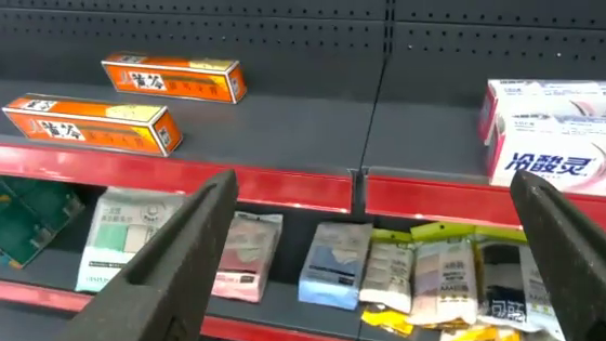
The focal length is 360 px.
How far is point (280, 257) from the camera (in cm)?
79.1
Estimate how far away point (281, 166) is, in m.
0.375
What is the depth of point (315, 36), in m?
0.571
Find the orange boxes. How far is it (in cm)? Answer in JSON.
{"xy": [92, 122], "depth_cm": 38.5}
